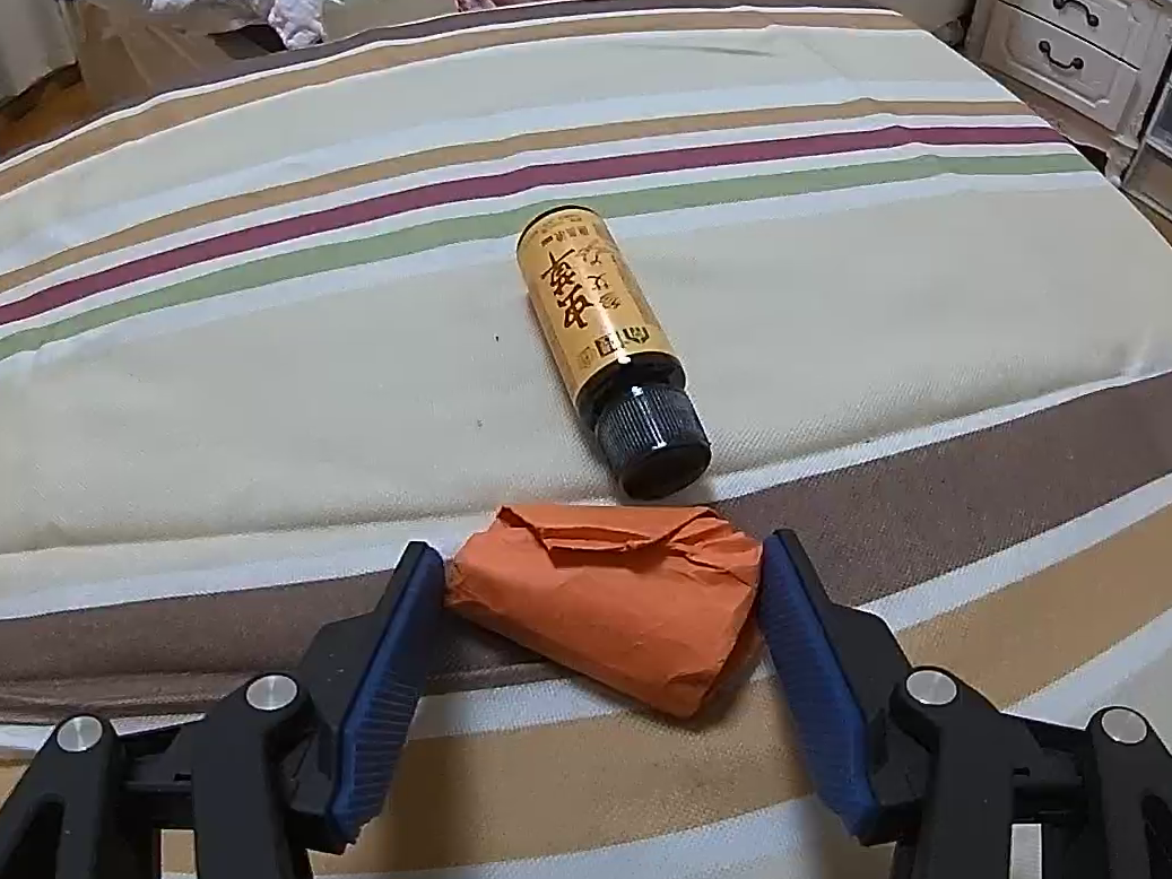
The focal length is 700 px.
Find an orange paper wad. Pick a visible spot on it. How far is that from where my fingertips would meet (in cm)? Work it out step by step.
Where the fingertips would meet: pixel (598, 564), depth: about 13.1 cm
Orange paper wad: pixel (630, 594), depth: about 11.0 cm
Forward = object depth - fingertip depth = 11.0 - 13.1 = -2.1 cm
Right of the fingertips: about 0.5 cm
Down from the fingertips: about 0.0 cm
Distance = sqrt(forward^2 + right^2 + down^2) = sqrt((-2.1)^2 + 0.5^2 + 0.0^2) = 2.2 cm
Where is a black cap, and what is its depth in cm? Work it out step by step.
Location: (648, 432)
Opposite edges: (627, 389), (677, 489)
Size in pixels = sqrt((677 - 627)^2 + (489 - 389)^2) = 112 px
Physical size: about 2.1 cm
Distance = focal length * physical size / size in pixels = 700 * 2.1 / 112 = 13.1 cm
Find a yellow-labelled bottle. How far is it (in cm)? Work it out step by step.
Location: (604, 334)
Opposite edges: (560, 377), (661, 326)
Size in pixels = sqrt((661 - 560)^2 + (377 - 326)^2) = 113 px
Physical size: about 2.3 cm
Distance = focal length * physical size / size in pixels = 700 * 2.3 / 113 = 14.2 cm
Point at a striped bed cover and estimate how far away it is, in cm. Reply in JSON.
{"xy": [133, 416], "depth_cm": 14.9}
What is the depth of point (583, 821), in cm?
9.8
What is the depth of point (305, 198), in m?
0.204
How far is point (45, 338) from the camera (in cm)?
16.7
